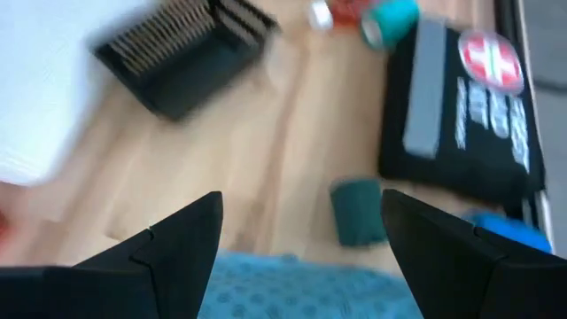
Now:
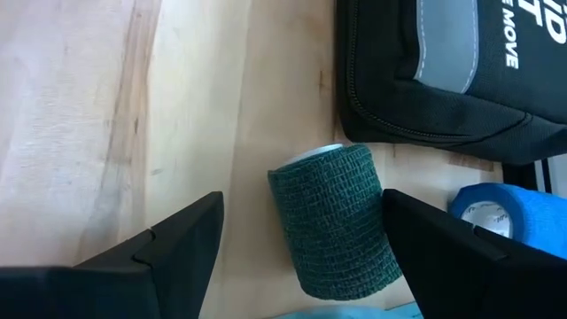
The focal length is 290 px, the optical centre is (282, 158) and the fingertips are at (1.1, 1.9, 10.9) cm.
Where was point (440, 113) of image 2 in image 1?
[423, 165]
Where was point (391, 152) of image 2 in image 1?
[412, 188]
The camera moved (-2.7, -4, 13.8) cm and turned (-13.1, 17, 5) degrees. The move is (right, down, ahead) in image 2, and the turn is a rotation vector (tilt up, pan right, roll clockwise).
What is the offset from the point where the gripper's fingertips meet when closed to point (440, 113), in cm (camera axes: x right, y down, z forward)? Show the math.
In image 1: (423, 165)
Lens distortion: small
Without the rotation = (423, 165) rotated by (13.1, -17, -5) degrees = (327, 92)
Disparity in x = 327 - 440 = -113 px
Pixels from centre = 327 - 282 = 45 px
Depth = (focal length * move right - pixels from centre * move ahead) / disparity = (290 * (-2.7) - 45 * 13.8) / (-113) = (-783 - 621) / (-113) = -1404 / (-113) = 12.4 cm
Right of the camera = (x - centre x) * depth / focal length = (440 - 282) * 12.4 / 290 = 6.8 cm
Down from the camera = (y - centre y) * depth / focal length = (113 - 158) * 12.4 / 290 = -1.9 cm
Offset = (right, down, depth) - fingertips = (6.8, -1.9, 12.4) - (1.1, 1.9, 10.9) = (5.7, -3.8, 1.5) cm
Is that point where the fingertips would close? no
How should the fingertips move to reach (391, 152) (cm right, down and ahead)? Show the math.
In image 1: (412, 188)
Lens distortion: small
Without the rotation = (412, 188) rotated by (13.1, -17, -5) degrees = (318, 114)
Disparity in x = 318 - 391 = -73 px
Pixels from centre = 318 - 282 = 36 px
Depth = (focal length * move right - pixels from centre * move ahead) / disparity = (290 * (-2.7) - 36 * 13.8) / (-73) = (-783 - 496.8) / (-73) = -1279.8 / (-73) = 17.5 cm
Right of the camera = (x - centre x) * depth / focal length = (391 - 282) * 17.5 / 290 = 6.6 cm
Down from the camera = (y - centre y) * depth / focal length = (152 - 158) * 17.5 / 290 = -0.4 cm
Offset = (right, down, depth) - fingertips = (6.6, -0.4, 17.5) - (1.1, 1.9, 10.9) = (5.5, -2.3, 6.6) cm
Is that point where the fingertips would close? no
